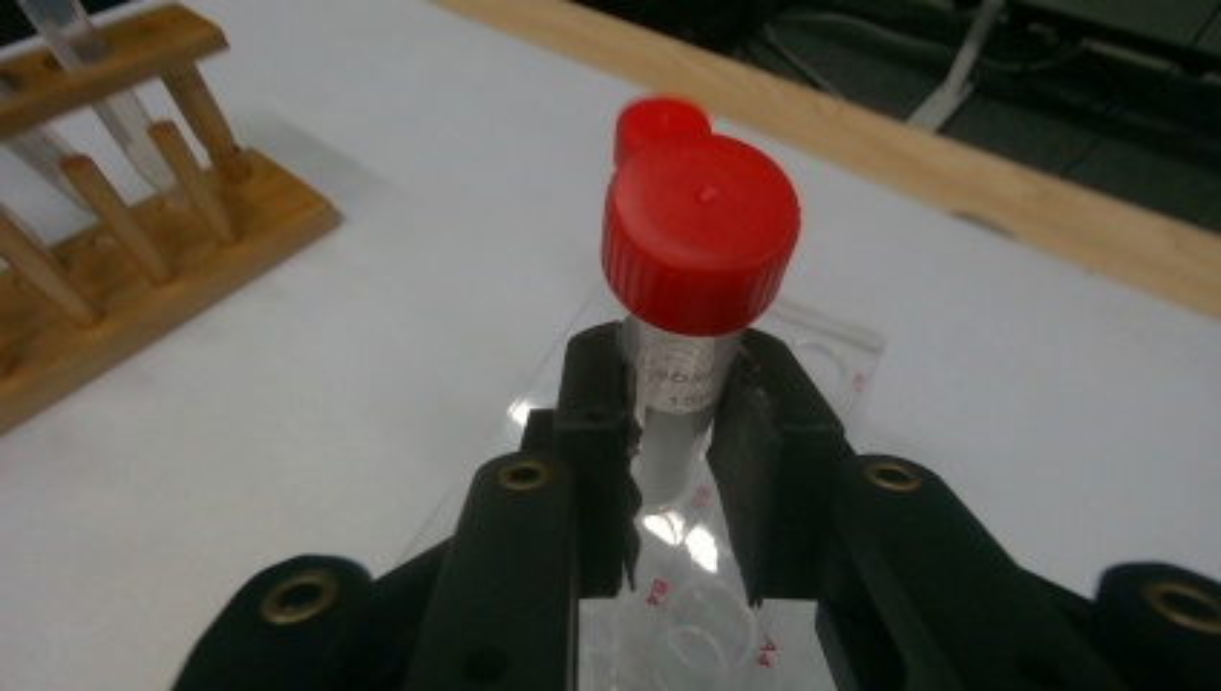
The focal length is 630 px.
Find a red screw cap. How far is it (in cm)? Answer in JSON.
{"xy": [701, 223], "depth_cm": 5.4}
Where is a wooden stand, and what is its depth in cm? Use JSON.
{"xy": [99, 292], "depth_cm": 25.0}
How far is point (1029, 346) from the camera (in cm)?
26.0
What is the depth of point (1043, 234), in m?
0.331
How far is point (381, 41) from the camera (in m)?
0.409
